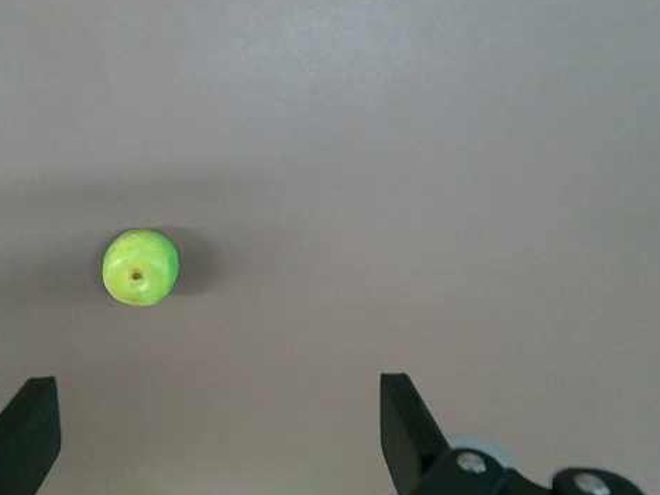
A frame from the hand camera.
the green apple near column 141, row 263 width (real): 79 millimeters
